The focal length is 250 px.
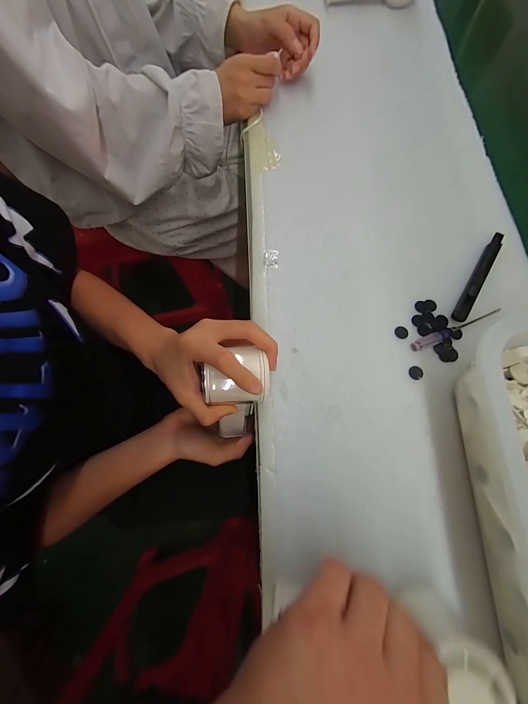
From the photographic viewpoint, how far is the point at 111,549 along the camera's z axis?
2.554ft

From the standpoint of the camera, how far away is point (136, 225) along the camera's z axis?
49.1cm

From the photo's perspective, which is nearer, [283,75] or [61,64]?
[61,64]

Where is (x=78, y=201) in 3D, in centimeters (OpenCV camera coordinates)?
(-32.2, -26.0, 44.0)

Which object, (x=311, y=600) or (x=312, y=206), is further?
(x=312, y=206)

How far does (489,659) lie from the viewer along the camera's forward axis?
0.531 ft

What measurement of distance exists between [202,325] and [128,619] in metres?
0.820

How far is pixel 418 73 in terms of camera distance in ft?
1.368

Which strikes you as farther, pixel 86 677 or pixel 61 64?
pixel 86 677

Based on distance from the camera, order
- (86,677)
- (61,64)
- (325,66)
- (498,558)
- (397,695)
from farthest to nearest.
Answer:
1. (86,677)
2. (325,66)
3. (61,64)
4. (498,558)
5. (397,695)

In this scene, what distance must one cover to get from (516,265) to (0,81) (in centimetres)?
59.2

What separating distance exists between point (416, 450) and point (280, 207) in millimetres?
393

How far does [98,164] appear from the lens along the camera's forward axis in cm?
31.6

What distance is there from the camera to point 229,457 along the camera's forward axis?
0.971 ft

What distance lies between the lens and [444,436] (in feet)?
0.872

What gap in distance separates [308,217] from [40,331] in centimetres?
39.1

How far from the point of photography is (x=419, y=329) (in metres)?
0.292

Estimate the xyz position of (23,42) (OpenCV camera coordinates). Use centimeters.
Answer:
(-22.4, -28.8, 23.6)

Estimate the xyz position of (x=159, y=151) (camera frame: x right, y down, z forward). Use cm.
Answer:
(-14.5, -27.8, 35.2)

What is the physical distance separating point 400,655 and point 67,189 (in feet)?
2.156

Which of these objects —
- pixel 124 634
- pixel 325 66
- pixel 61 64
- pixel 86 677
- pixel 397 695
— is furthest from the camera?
pixel 124 634

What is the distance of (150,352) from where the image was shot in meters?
0.258

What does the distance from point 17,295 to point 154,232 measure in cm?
36.5
